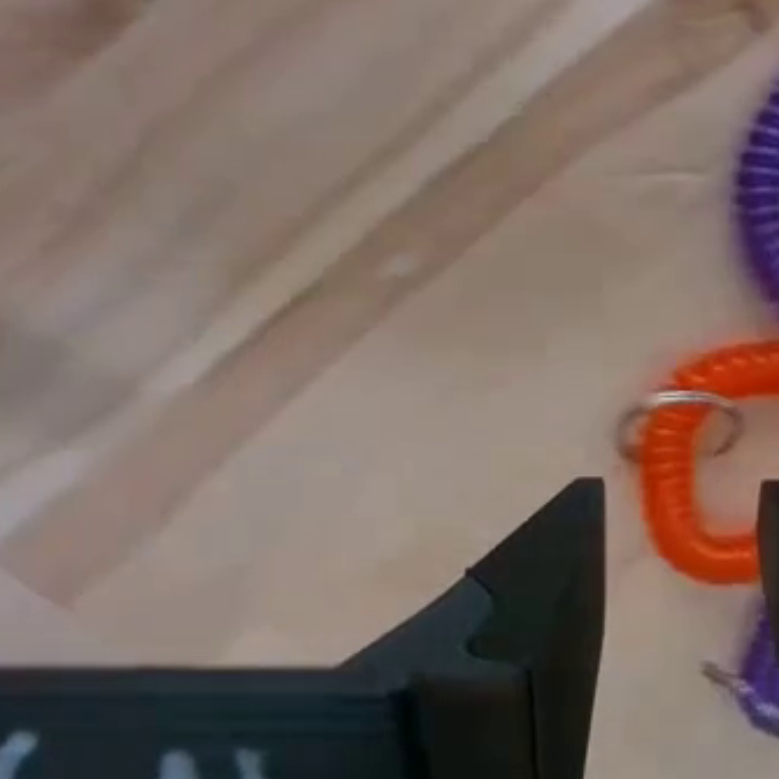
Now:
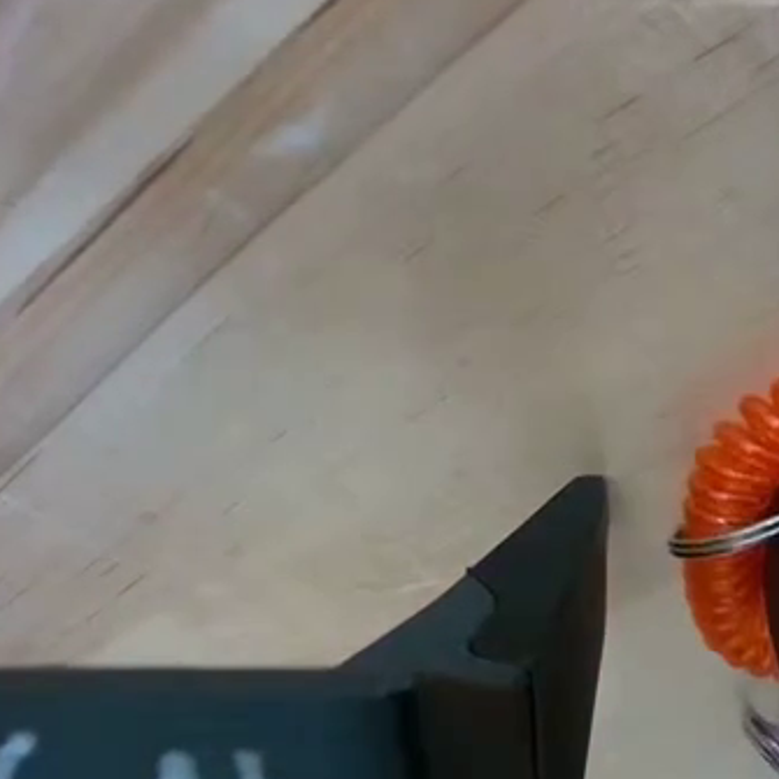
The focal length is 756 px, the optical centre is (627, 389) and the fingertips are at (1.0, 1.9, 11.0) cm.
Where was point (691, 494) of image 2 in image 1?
[657, 464]
